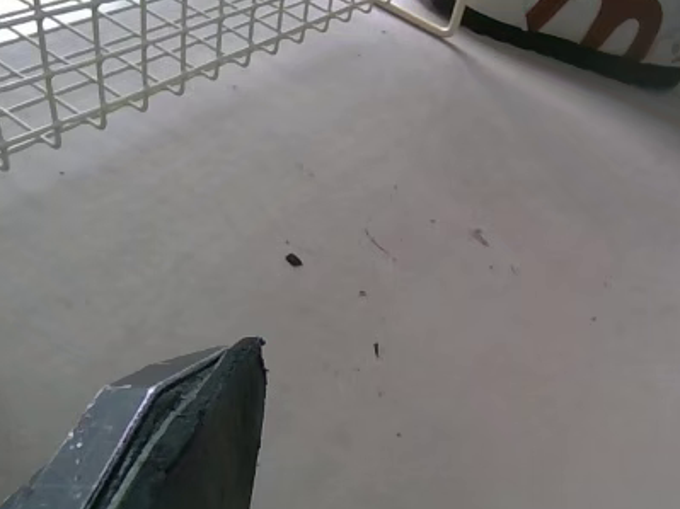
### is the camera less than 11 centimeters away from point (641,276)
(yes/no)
No

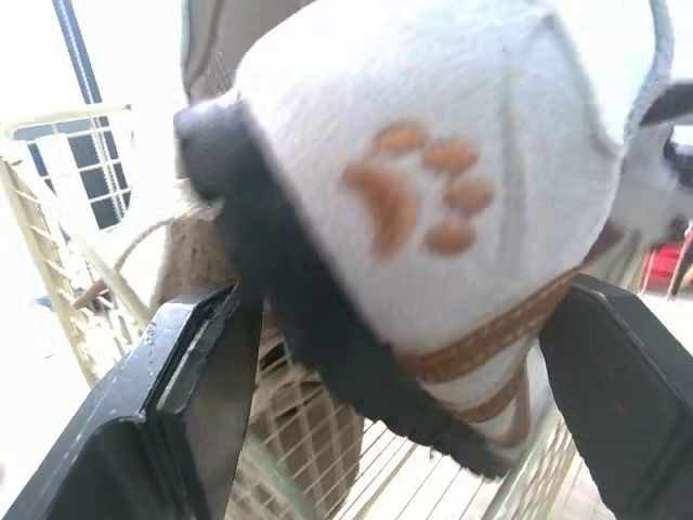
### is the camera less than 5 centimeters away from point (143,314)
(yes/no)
No

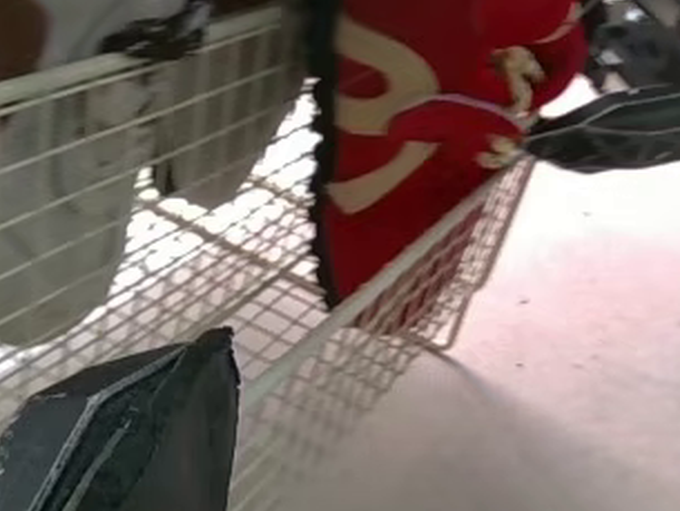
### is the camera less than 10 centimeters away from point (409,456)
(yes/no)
No

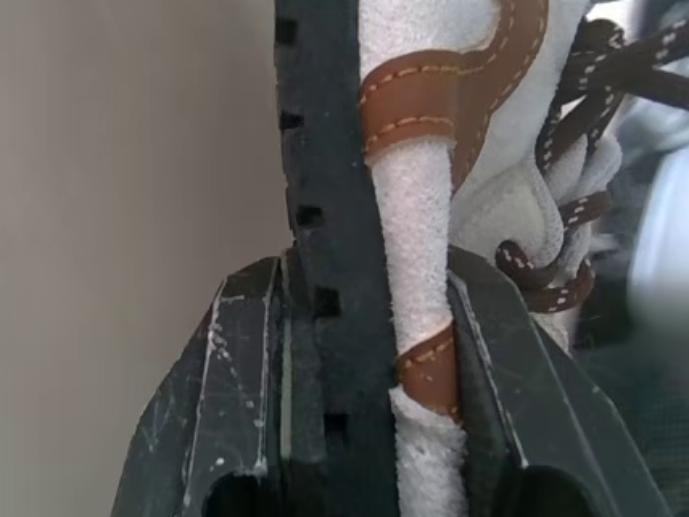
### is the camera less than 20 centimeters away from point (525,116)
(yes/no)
Yes

